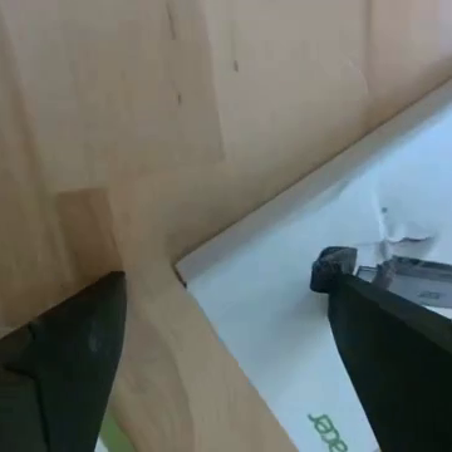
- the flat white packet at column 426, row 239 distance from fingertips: 0.052 meters
